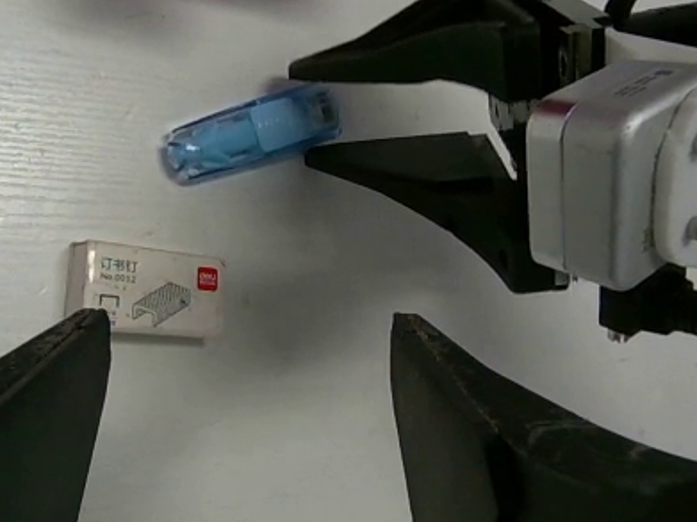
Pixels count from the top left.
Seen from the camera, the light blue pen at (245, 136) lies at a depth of 271 mm.
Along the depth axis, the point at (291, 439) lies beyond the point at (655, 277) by 120 mm.
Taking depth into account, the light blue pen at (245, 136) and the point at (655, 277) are 158 mm apart.
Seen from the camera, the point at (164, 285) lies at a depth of 238 mm.
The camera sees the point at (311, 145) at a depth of 297 mm.
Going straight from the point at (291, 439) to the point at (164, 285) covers 93 mm.
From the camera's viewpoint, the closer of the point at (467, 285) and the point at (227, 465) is the point at (227, 465).
